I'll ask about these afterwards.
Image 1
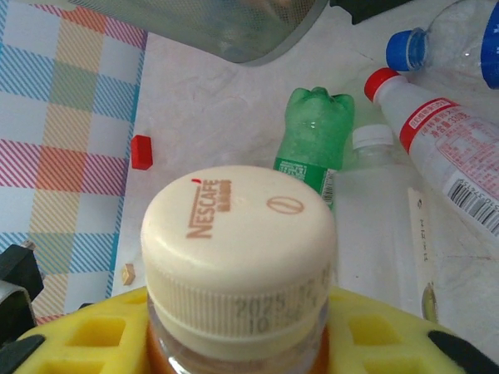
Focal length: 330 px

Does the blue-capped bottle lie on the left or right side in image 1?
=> Right
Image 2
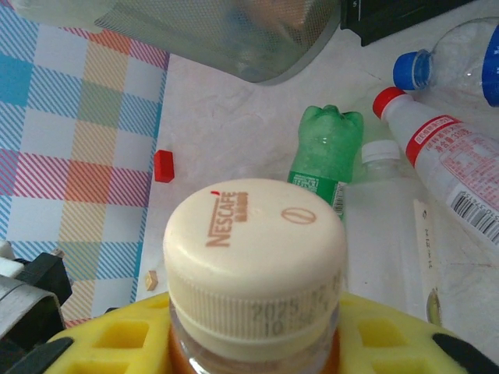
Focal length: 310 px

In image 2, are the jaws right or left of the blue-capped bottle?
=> Left
